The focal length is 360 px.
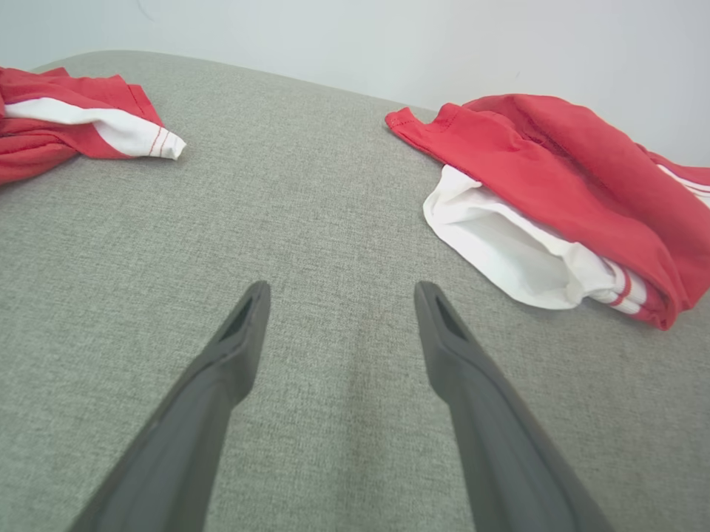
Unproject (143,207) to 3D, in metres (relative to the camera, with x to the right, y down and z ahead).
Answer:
(-0.119, -0.033, 0.196)

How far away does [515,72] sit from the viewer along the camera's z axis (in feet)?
1.860

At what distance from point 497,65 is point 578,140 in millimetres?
360

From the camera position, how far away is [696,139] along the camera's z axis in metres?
0.612

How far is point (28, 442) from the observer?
0.118m

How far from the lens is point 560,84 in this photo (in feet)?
1.886

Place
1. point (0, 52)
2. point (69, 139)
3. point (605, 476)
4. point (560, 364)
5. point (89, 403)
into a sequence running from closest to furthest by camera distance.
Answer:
1. point (89, 403)
2. point (605, 476)
3. point (560, 364)
4. point (69, 139)
5. point (0, 52)

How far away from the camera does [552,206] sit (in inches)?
9.56

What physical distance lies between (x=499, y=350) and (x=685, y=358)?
119 millimetres

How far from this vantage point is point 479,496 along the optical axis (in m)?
0.064

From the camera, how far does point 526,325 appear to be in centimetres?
19.4

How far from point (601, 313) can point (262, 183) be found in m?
0.219

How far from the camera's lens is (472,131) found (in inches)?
12.24

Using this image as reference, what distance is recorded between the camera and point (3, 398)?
0.125 m

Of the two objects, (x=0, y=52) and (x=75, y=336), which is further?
(x=0, y=52)

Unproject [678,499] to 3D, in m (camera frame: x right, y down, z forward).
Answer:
(0.145, 0.104, 0.152)

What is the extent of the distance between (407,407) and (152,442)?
11.6 cm

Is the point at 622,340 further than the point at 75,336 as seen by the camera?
Yes

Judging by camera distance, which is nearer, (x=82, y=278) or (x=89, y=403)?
(x=89, y=403)

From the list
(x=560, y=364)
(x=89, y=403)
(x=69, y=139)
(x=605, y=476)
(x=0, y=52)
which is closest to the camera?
(x=89, y=403)

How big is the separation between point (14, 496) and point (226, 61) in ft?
2.006

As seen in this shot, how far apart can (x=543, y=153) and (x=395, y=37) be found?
0.381 metres

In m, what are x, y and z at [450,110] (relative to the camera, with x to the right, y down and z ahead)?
(0.087, -0.141, 0.332)
